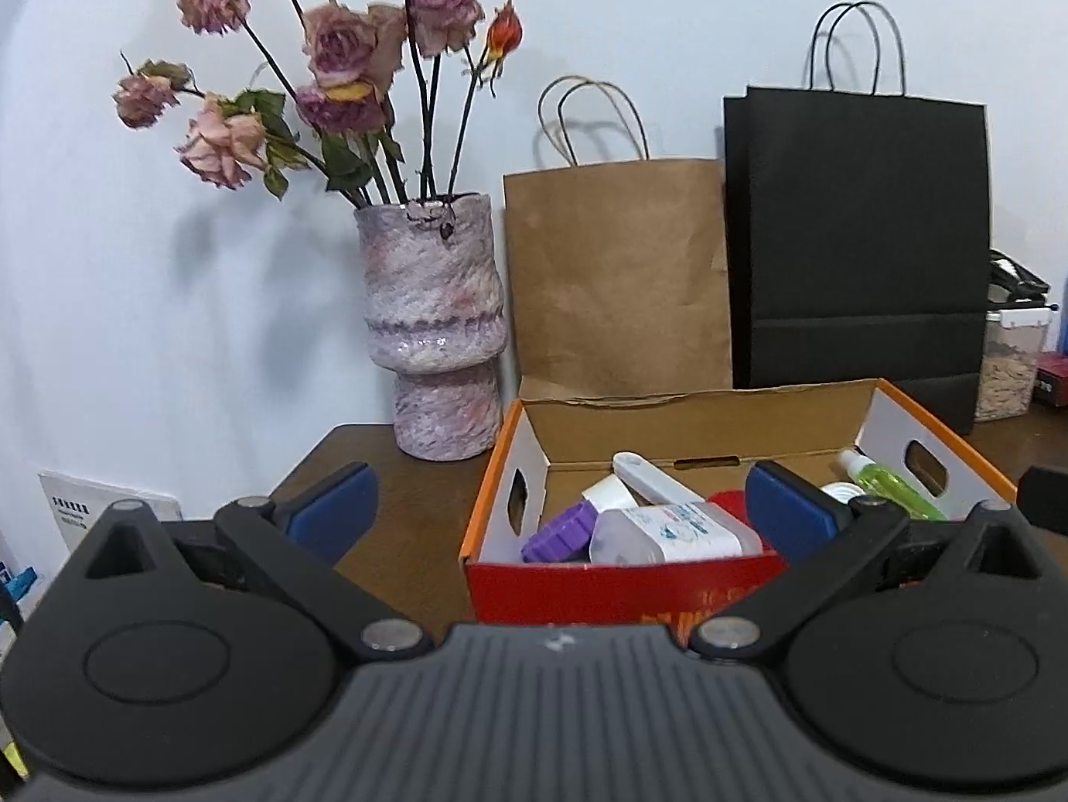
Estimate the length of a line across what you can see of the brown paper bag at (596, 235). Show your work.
Actual size ≈ 21.0 cm
Edges: (506, 241), (724, 228)
Size in pixels = sqrt((724 - 506)^2 + (241 - 228)^2) = 218 px
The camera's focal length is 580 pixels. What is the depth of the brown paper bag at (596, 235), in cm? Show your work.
Distance = focal length * actual size / size in pixels = 580 * 21.0 / 218 = 55.9 cm
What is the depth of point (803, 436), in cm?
48.9
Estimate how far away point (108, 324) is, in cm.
66.6
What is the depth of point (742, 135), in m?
0.502
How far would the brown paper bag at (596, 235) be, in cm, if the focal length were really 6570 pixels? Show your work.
Distance = focal length * actual size / size in pixels = 6570 * 21.0 / 218 = 632.9 cm
